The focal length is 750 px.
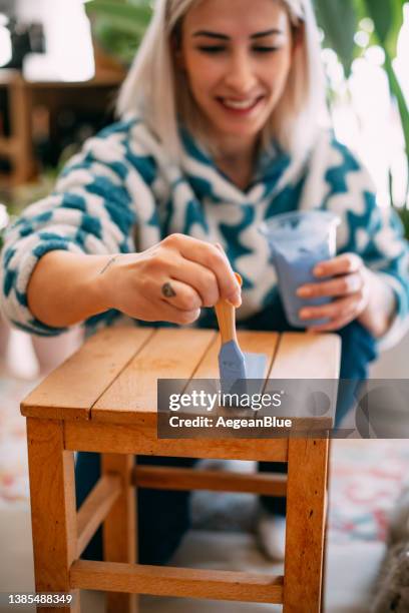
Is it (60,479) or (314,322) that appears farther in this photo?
(314,322)

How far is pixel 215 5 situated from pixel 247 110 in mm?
178

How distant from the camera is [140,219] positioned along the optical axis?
1284 millimetres

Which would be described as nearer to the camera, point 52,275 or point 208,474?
point 52,275

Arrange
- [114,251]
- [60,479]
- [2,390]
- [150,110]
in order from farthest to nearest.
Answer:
[2,390] → [150,110] → [114,251] → [60,479]

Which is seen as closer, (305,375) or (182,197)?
(305,375)

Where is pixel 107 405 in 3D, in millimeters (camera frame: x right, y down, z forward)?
(-111, 113, 856)

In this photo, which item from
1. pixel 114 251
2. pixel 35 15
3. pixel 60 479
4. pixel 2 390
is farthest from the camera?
pixel 35 15

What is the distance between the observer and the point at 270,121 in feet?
4.64

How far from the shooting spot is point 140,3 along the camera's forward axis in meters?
2.04

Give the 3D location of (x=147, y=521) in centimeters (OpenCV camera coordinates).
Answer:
(-11, 40, 140)

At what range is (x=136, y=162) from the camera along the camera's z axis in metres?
1.30

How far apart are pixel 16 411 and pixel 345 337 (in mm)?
1110

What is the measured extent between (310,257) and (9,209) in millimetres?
1460

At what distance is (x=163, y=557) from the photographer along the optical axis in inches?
54.4

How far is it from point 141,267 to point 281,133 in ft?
2.29

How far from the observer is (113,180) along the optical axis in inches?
49.0

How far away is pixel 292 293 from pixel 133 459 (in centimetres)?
44

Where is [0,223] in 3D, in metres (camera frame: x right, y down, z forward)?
(-0.65, -0.26, 2.38)

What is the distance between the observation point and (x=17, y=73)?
9.57 feet

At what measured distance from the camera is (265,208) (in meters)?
1.39

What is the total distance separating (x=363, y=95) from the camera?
2.12 meters

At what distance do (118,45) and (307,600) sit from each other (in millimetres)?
1638
